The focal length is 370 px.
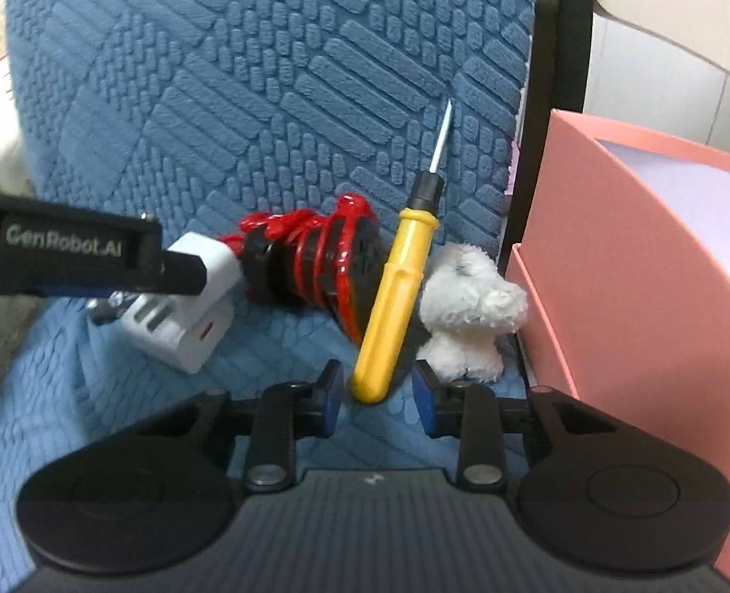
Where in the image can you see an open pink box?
(643,271)

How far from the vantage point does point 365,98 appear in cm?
19.5

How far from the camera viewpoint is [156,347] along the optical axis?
0.593ft

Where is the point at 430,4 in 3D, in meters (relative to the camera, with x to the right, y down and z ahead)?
(0.034, -0.160, 0.151)

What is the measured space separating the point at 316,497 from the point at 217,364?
0.166 meters

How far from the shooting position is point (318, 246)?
0.186 meters

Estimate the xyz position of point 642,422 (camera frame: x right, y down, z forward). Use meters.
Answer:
(0.088, 0.042, 0.087)

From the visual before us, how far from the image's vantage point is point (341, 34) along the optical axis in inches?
6.59

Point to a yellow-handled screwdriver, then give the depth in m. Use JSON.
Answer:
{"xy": [395, 291], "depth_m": 0.164}

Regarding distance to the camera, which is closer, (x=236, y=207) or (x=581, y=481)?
(x=581, y=481)

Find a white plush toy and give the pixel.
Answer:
[469, 311]

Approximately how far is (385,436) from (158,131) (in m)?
0.235

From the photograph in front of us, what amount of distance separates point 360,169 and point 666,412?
0.691 feet

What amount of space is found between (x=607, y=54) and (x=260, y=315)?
74.4 cm

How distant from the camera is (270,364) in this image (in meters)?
0.199

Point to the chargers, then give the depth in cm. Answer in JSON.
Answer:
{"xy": [187, 321], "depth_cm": 17.9}

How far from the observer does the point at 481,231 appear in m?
0.248

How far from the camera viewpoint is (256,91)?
192 millimetres

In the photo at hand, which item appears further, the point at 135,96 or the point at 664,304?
the point at 135,96

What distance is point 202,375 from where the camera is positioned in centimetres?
19.3

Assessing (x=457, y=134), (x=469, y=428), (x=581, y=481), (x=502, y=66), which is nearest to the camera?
(x=581, y=481)
